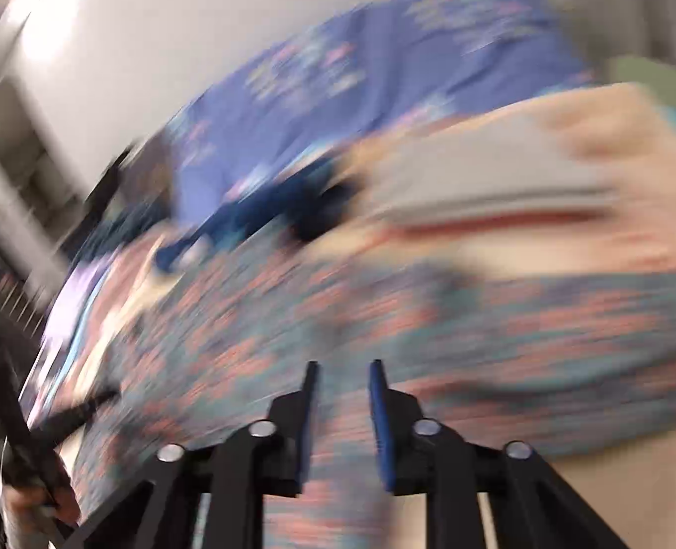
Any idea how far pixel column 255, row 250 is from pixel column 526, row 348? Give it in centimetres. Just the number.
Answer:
29.9
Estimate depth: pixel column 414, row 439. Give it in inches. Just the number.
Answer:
2.8
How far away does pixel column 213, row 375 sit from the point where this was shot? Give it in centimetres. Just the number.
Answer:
26.1
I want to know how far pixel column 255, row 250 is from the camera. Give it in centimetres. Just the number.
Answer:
34.9
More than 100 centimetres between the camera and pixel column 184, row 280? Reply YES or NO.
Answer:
NO.
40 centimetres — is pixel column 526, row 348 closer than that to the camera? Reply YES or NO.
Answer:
YES.
